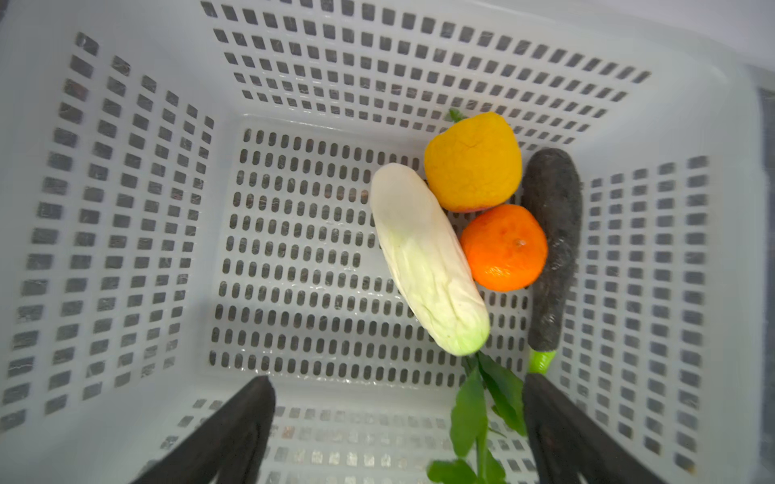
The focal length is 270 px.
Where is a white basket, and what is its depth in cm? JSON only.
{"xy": [125, 210], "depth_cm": 15.4}
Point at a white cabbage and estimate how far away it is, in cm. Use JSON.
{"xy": [428, 259], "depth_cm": 17.4}
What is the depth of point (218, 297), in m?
0.20
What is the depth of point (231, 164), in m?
0.21
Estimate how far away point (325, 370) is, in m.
0.21
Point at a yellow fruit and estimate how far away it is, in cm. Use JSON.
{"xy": [471, 161], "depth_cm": 16.4}
